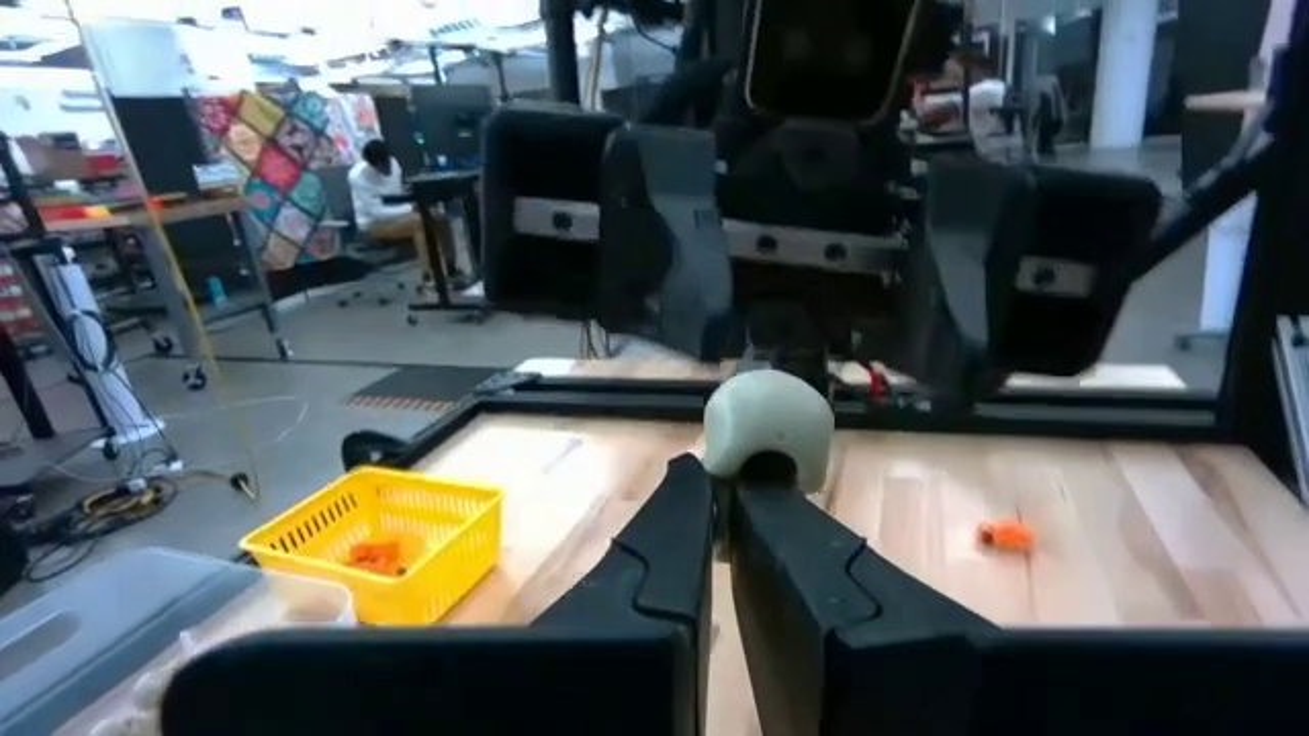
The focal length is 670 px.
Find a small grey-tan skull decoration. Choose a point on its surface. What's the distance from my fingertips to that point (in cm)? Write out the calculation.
Where the fingertips would meet: at (722, 490), depth ≈ 11.0 cm
Small grey-tan skull decoration: at (768, 418), depth ≈ 10.2 cm
Forward = object depth - fingertip depth = 10.2 - 11.0 = -0.8 cm
Right of the fingertips ≈ 0.6 cm
Down from the fingertips ≈ -1.2 cm
Distance = √(forward² + right² + down²) = √((-0.8)² + 0.6² + (-1.2)²) = 1.6 cm
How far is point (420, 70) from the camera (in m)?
5.14
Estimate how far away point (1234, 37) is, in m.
3.81
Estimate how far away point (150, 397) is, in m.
3.82
